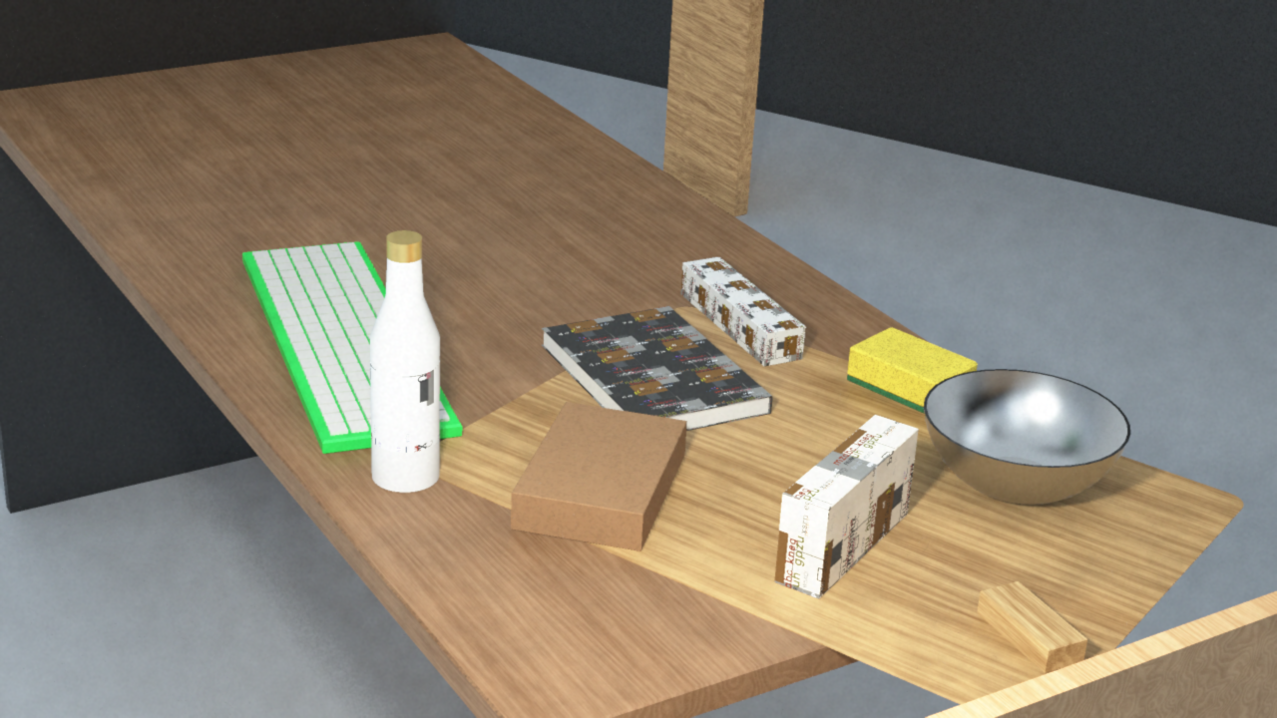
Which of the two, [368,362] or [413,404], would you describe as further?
[368,362]

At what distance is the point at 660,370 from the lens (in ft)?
6.355

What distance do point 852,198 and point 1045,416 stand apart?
228.5cm

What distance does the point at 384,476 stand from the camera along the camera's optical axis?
174.6 centimetres

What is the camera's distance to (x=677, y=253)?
2.242 meters

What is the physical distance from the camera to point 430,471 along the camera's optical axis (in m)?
1.752

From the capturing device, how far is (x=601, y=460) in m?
1.740

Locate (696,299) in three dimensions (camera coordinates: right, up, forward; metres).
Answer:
(0.062, 0.063, 2.109)

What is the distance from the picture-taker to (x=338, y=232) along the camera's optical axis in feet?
7.378

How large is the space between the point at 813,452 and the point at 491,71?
1.111 m

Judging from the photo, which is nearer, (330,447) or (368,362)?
(330,447)

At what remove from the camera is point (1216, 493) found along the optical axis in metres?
1.815

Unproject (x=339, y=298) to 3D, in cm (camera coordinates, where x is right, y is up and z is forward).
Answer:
(-30.9, 6.2, 205.4)

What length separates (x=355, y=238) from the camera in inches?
88.04

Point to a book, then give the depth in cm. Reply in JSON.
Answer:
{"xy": [655, 368], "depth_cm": 194.0}

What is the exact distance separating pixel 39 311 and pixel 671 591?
1451 mm

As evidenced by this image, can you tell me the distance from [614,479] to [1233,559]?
4.983 feet

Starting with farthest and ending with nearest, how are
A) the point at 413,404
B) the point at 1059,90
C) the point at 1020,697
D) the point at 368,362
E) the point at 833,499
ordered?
the point at 1059,90, the point at 368,362, the point at 413,404, the point at 833,499, the point at 1020,697
